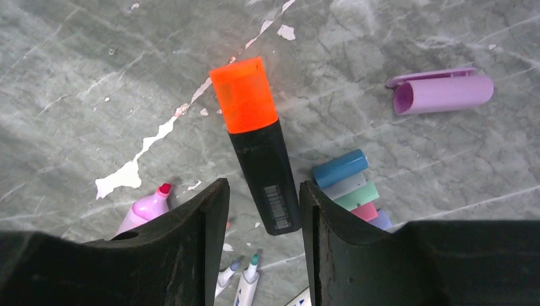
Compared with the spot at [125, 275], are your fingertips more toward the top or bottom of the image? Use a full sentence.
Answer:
The fingertips are closer to the top edge than the spot at [125, 275].
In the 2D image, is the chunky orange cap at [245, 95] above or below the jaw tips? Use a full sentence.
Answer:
In the 2D image, the chunky orange cap at [245, 95] is above the jaw tips.
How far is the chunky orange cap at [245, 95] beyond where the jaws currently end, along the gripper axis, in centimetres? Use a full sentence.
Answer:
In the gripper's forward direction, the gap from the tips to the chunky orange cap at [245, 95] measures 2.2 centimetres.
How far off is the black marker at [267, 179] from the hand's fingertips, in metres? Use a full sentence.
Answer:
Measured from the fingertips, the black marker at [267, 179] is 0.004 metres away.
